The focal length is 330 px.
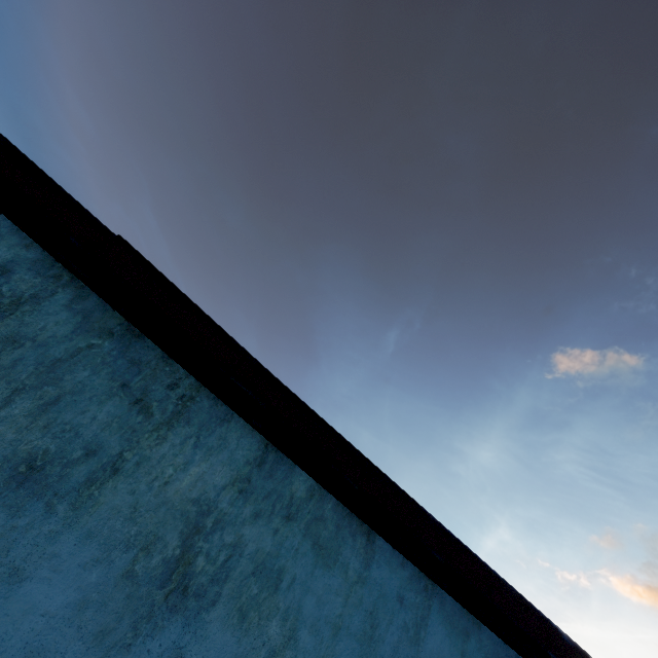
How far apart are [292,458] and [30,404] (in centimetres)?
114

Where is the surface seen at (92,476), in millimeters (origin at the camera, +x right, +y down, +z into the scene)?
(-955, 594, 1325)

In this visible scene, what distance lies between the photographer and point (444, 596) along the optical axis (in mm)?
1874

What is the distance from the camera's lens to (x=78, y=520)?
4.11 feet

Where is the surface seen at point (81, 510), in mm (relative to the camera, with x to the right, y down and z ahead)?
(-955, 701, 1271)

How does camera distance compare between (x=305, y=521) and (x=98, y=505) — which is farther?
(x=305, y=521)

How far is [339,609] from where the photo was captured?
1.58 metres

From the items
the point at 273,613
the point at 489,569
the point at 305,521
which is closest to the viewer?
the point at 273,613

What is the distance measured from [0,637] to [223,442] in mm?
890

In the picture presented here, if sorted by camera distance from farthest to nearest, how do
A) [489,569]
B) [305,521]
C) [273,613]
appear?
[489,569] → [305,521] → [273,613]

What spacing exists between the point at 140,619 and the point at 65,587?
29 centimetres

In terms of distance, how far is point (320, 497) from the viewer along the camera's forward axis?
68.9 inches

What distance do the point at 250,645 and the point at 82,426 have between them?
114 centimetres

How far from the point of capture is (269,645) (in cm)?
139

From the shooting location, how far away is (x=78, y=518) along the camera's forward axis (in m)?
1.26

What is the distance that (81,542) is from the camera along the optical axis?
4.05 feet

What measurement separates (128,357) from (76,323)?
27 cm

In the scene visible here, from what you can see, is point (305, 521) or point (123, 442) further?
point (305, 521)

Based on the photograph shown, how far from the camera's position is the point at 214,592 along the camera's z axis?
1.37m

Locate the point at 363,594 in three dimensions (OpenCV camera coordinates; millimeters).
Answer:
(174, 1341, 1660)

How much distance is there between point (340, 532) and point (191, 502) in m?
0.78

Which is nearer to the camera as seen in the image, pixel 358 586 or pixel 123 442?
pixel 123 442

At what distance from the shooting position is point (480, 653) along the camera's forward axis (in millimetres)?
1846
